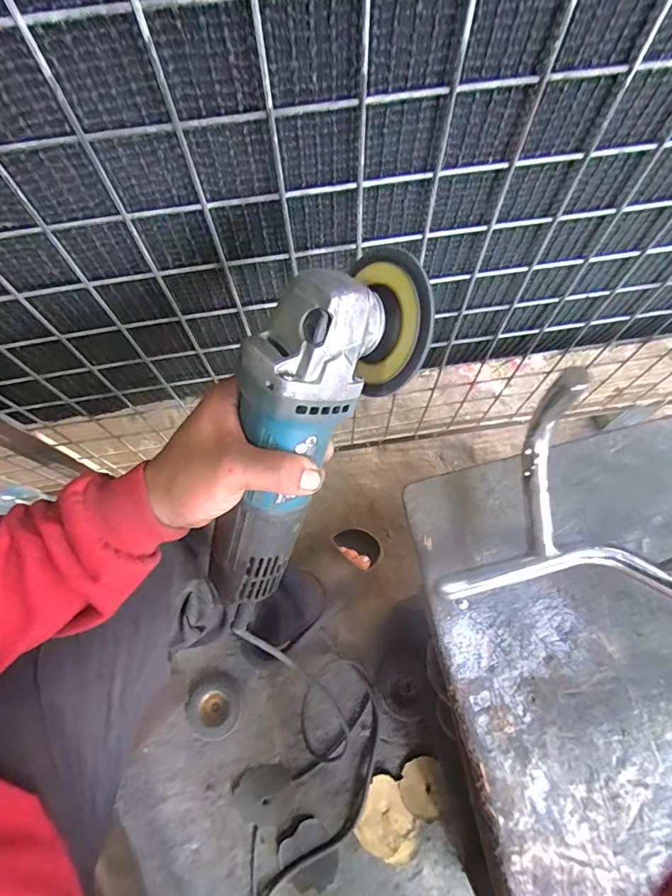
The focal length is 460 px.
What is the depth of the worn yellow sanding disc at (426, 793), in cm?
72.4
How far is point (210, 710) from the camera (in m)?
0.779
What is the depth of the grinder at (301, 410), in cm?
29.9
